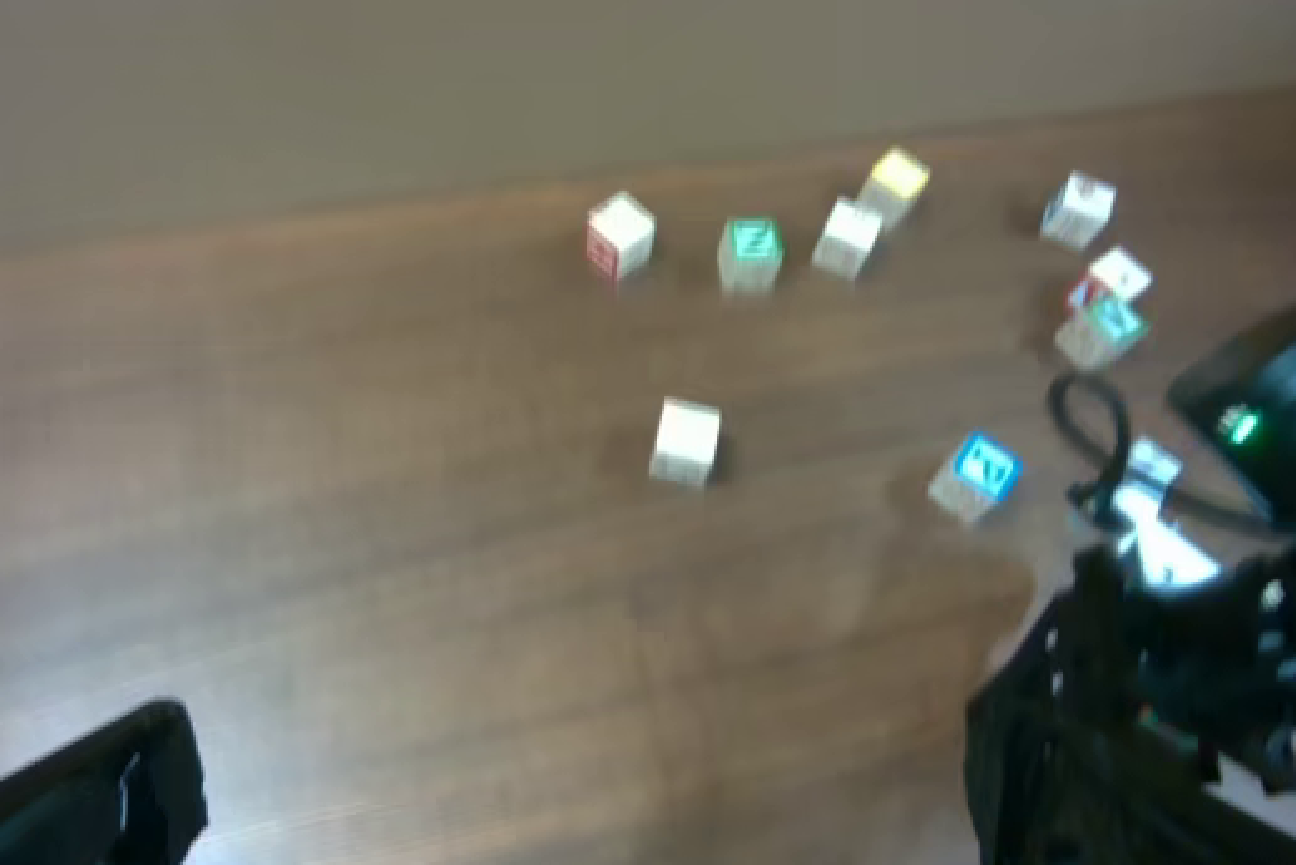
Between the white cube at 851,234 and the wooden letter cube at 622,226, how far is it? Roughly is fine. Answer in a sentence. Answer: The wooden letter cube at 622,226 and the white cube at 851,234 sit about 0.14 m from each other.
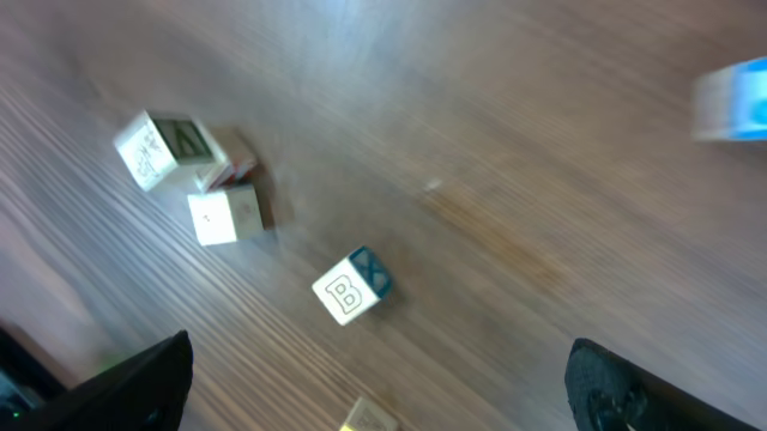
Between the white cube at 224,208 and the blue-bordered cube at 731,90, how far is it? Roughly is fine. Answer in a sentence. Answer: The blue-bordered cube at 731,90 and the white cube at 224,208 sit about 0.25 m from each other.
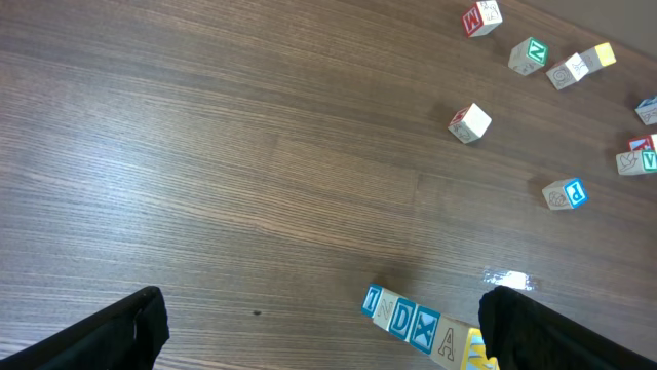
Between the white cube at 470,122 and the wooden letter cube at 528,60, how far is it? Roughly is fine. Answer in a sentence. Answer: The wooden letter cube at 528,60 and the white cube at 470,122 sit about 0.13 m from each other.
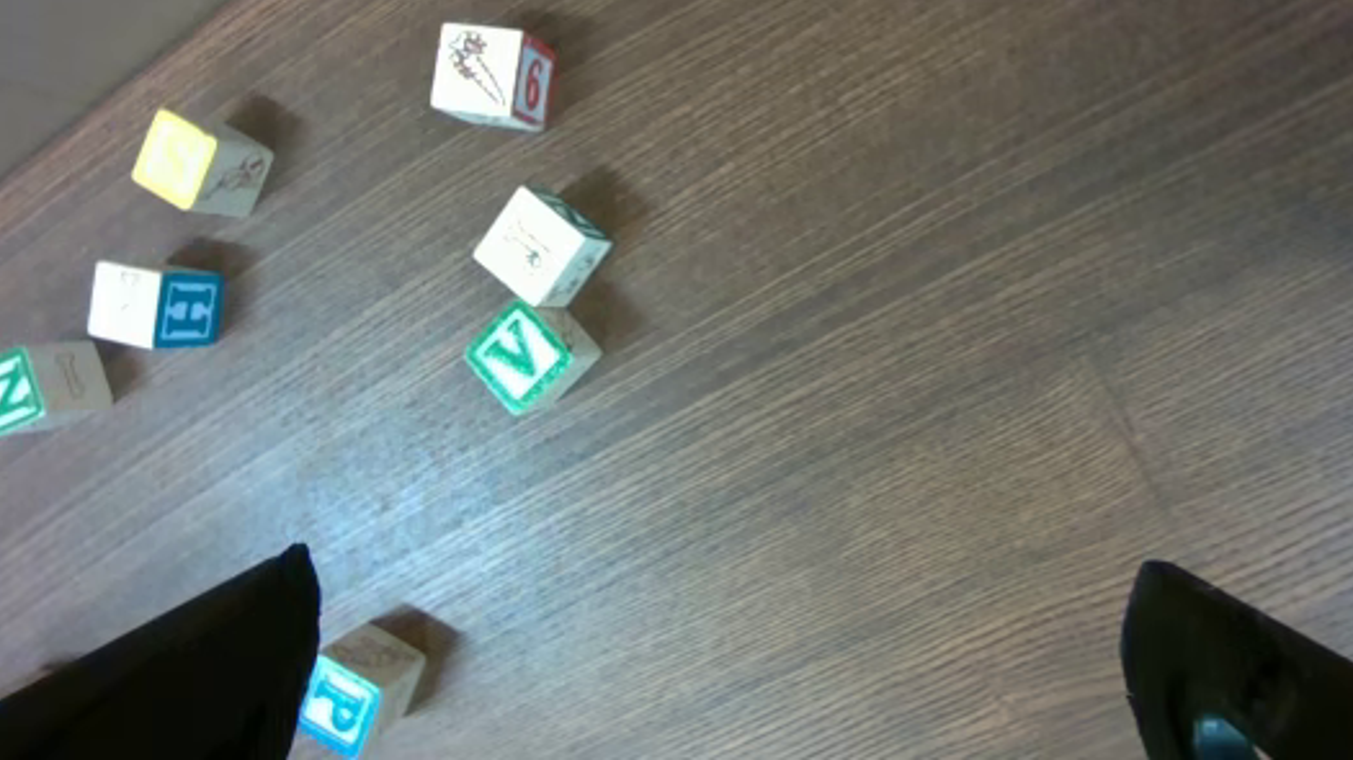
Between the blue-bordered cube at 153,307 and the yellow cube at 204,166, how far is it? Roughly is fine. Answer in a sentence. Answer: The yellow cube at 204,166 and the blue-bordered cube at 153,307 sit about 0.06 m from each other.
